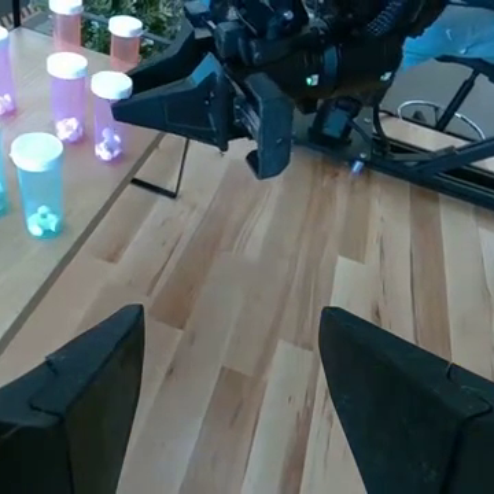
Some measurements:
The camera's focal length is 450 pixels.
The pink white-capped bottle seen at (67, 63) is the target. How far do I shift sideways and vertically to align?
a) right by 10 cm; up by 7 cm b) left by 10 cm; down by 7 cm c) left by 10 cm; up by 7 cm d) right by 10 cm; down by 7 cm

c

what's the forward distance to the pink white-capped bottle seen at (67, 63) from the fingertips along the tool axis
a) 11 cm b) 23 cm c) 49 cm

b

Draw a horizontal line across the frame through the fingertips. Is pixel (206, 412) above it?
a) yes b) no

b

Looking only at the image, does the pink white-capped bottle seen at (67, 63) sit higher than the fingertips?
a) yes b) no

a

